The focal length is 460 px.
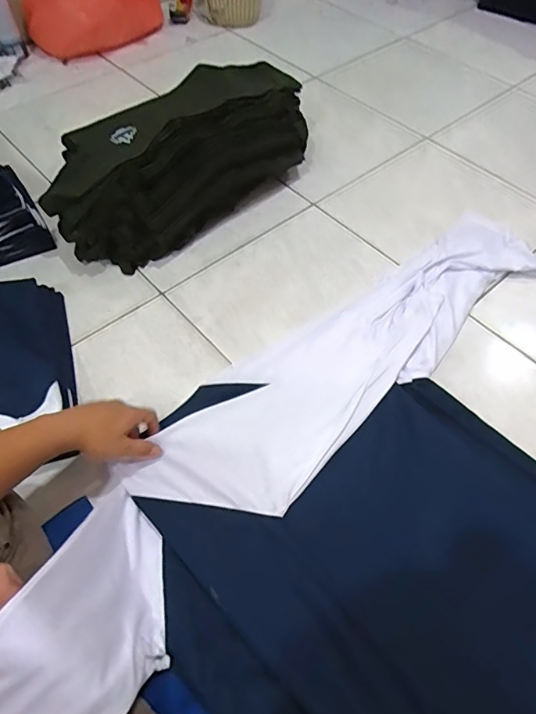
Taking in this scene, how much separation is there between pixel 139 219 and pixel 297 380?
43.6 cm

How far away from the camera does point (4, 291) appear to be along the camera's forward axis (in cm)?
77.8

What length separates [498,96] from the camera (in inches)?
54.31

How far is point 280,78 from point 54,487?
968 mm

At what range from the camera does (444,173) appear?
1123mm

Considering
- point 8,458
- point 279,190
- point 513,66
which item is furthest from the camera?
point 513,66

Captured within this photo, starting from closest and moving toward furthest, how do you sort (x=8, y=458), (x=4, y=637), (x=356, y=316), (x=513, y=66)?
(x=4, y=637) < (x=8, y=458) < (x=356, y=316) < (x=513, y=66)

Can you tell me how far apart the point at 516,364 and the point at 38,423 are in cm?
77.2

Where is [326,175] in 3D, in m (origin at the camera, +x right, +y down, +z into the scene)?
(0.141, -0.441, 1.126)

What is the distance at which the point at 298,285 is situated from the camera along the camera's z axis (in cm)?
90.5

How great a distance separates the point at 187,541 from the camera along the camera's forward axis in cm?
61.7

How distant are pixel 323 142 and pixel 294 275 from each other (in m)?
0.491

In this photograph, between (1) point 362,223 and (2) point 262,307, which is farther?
(1) point 362,223

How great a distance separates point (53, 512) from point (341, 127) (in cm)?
113.7

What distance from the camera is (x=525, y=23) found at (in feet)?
5.710

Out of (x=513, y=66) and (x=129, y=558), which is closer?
(x=129, y=558)

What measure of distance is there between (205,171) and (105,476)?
1.957 ft

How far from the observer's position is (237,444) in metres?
0.683

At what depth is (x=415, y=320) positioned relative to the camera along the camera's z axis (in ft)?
2.689

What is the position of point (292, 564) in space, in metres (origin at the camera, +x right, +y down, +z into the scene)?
(0.032, 0.270, 0.604)

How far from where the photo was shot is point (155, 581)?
58.1cm

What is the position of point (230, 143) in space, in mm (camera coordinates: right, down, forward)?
(-74, -427, 927)

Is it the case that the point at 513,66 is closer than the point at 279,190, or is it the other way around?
the point at 279,190
